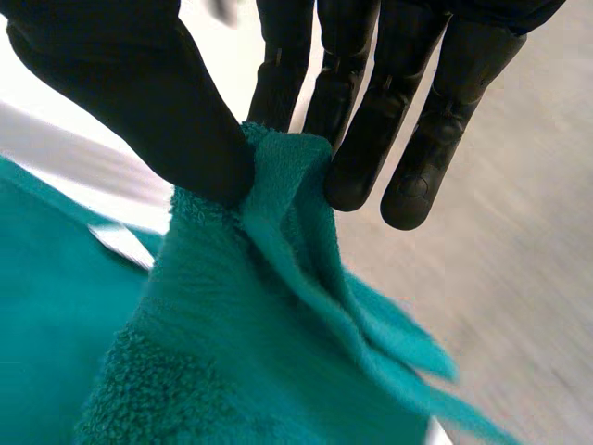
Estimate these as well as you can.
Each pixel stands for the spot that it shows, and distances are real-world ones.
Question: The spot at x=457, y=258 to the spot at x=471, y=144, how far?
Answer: 19.7 centimetres

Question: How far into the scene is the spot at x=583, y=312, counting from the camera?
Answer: 45.8 centimetres

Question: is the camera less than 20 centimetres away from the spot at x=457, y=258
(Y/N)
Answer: N

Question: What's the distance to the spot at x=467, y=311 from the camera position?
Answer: 54.5 centimetres

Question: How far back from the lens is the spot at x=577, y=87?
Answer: 53.4 centimetres

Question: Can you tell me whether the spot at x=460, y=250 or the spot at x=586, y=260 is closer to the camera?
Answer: the spot at x=586, y=260

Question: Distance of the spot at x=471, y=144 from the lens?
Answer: 61.5 centimetres

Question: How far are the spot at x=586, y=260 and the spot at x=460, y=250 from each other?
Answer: 15.9 centimetres

